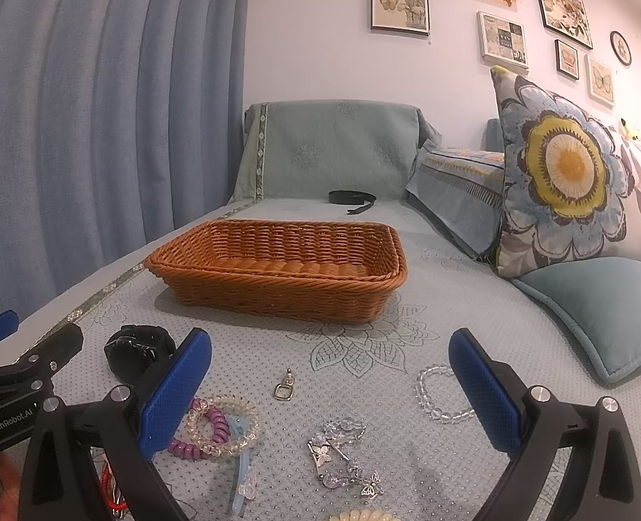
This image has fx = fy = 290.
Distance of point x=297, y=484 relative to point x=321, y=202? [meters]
~1.009 m.
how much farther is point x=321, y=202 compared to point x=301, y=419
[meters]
~0.898 m.
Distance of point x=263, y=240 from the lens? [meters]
~0.434 m.
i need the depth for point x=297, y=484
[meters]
~0.133 m.
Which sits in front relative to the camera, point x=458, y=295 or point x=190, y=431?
Point x=190, y=431.
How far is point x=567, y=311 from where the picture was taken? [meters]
~0.278 m.
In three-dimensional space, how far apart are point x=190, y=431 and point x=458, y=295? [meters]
~0.347 m.
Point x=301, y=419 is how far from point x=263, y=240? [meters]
~0.298 m.
